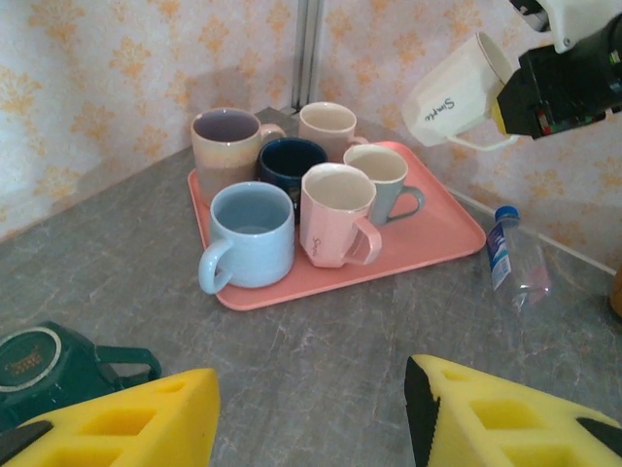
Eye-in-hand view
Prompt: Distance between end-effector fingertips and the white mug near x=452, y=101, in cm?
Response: About 36.0 centimetres from the white mug near x=452, y=101.

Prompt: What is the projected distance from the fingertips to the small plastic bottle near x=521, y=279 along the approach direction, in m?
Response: The small plastic bottle near x=521, y=279 is 0.306 metres ahead.

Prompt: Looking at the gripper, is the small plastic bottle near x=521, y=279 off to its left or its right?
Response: Hmm, right.

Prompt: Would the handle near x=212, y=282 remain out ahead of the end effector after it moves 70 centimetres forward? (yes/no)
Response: No.

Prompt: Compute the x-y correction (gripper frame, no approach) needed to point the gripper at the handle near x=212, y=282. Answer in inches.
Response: To center the handle near x=212, y=282 on the tool axis, the gripper moves 4.1 inches to the left and 5.8 inches down.

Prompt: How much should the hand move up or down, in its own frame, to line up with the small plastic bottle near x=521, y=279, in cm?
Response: The TCP, moving up or down in gripper coordinates to center on the small plastic bottle near x=521, y=279, needs to go 16.5 centimetres down.

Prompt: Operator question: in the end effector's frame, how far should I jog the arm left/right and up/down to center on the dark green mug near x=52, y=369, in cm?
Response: The sideways and vertical offset from the gripper's axis to the dark green mug near x=52, y=369 is 17.6 centimetres to the left and 12.3 centimetres down.

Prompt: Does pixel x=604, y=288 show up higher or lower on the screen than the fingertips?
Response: In the camera image, pixel x=604, y=288 appears higher than the fingertips.

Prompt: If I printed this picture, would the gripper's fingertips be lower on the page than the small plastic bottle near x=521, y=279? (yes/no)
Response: Yes.

